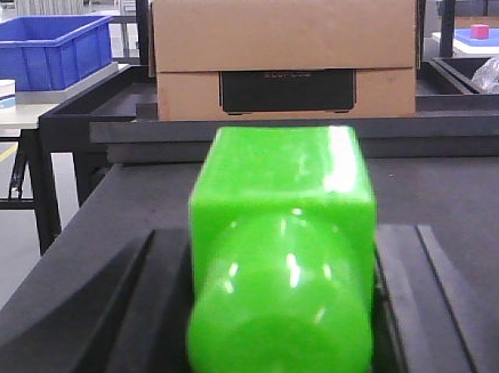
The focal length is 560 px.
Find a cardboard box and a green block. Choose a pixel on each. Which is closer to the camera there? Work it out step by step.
Cardboard box: pixel (281, 57), depth ≈ 99.5 cm
Green block: pixel (283, 205), depth ≈ 8.8 cm
Compare the depths: 8.8 < 99.5
Closer: green block
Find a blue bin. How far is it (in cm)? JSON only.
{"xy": [50, 51], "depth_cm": 156.4}
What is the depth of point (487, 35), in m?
2.387
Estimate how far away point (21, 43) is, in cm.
155.1
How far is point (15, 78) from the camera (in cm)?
158.0
